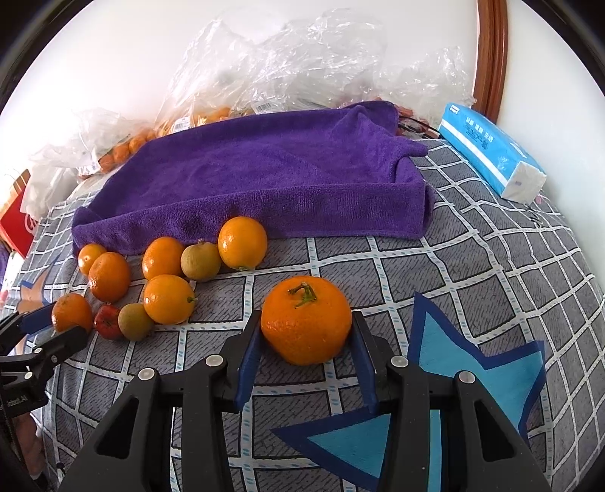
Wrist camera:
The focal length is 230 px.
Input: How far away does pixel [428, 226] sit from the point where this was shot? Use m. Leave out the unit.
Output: 0.166
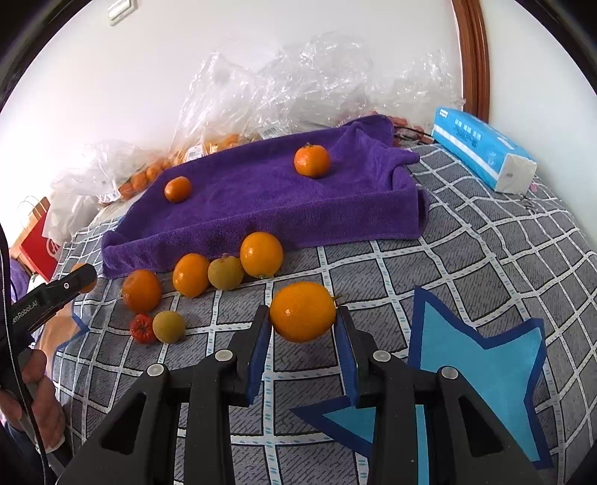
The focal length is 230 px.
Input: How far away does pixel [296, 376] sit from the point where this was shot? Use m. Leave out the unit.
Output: 0.116
